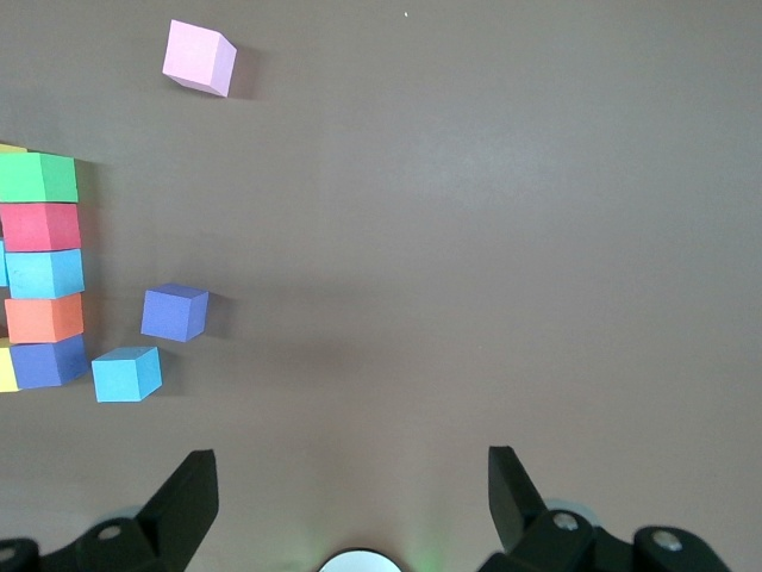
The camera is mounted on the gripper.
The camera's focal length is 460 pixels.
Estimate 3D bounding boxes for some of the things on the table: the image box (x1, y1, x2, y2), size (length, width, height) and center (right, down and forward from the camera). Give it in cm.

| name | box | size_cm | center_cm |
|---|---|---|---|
| pink cube | [163, 20, 237, 97] | [6.9, 6.8, 6.0] | [-22.2, -27.8, 57.7] |

